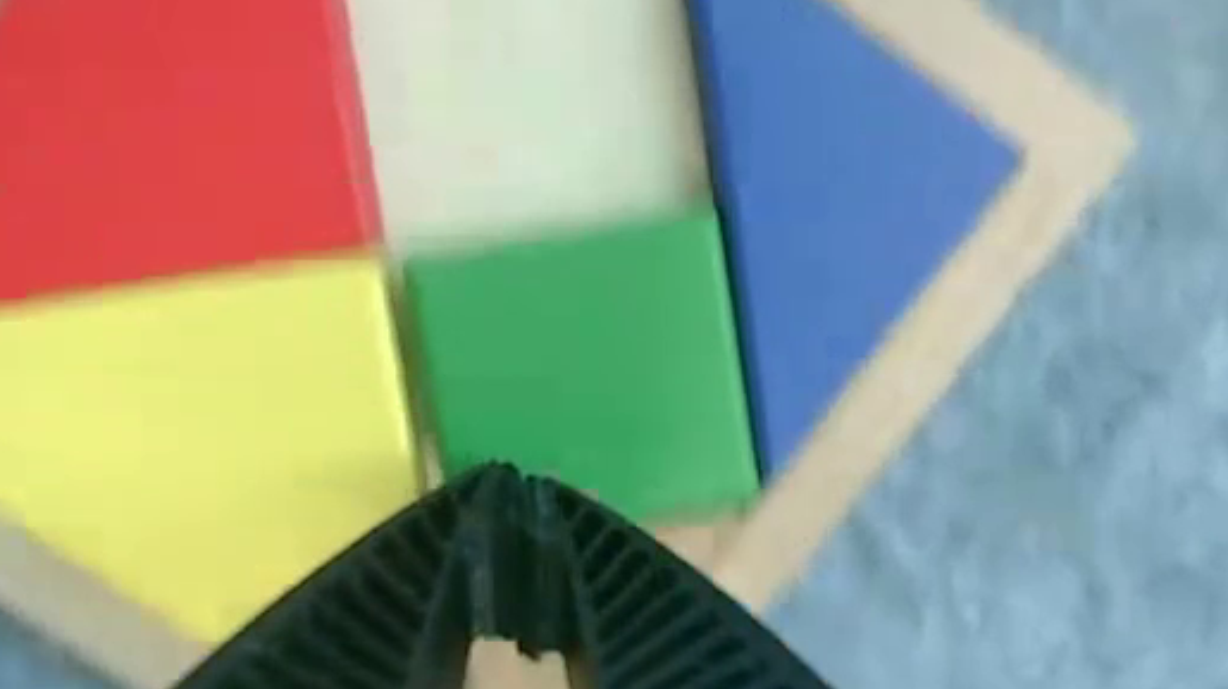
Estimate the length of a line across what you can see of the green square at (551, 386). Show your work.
True size ≈ 3.4 cm
Edges: (427, 406), (738, 357)
Size in the image = √((738 − 427)² + (406 − 357)²) = 315 px
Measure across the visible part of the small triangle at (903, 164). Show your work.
True size ≈ 3.1 cm
Edges: (719, 194), (1008, 147)
Size in the image = √((1008 − 719)² + (194 − 147)²) = 293 px
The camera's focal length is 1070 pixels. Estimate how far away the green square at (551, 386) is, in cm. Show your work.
Depth = focal length × true size / size in the image = 1070 × 3.4 / 315 = 11.5 cm
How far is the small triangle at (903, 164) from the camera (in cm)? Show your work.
Depth = focal length × true size / size in the image = 1070 × 3.1 / 293 = 11.3 cm
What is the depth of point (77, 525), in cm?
11.5
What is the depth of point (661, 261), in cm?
11.3
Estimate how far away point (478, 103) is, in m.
0.118
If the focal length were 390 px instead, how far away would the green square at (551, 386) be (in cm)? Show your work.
Depth = focal length × true size / size in the image = 390 × 3.4 / 315 = 4.2 cm
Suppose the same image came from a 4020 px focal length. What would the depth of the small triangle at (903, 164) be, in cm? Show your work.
Depth = focal length × true size / size in the image = 4020 × 3.1 / 293 = 42.5 cm
